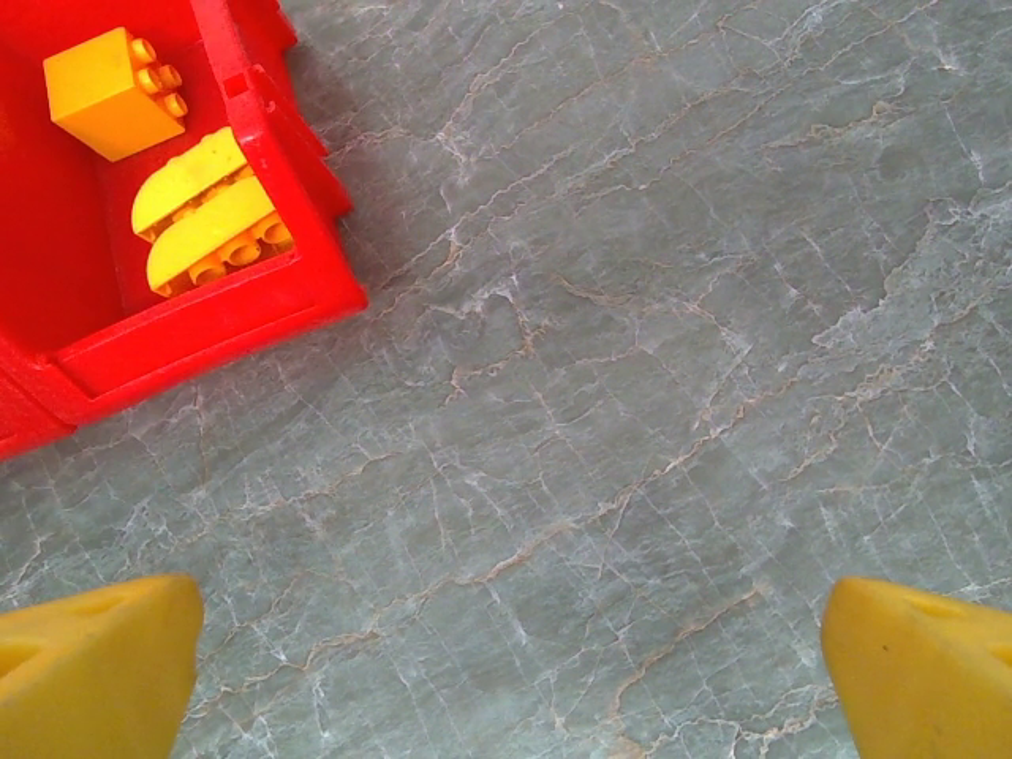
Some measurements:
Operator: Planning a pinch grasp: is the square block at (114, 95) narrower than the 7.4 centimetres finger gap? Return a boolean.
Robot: true
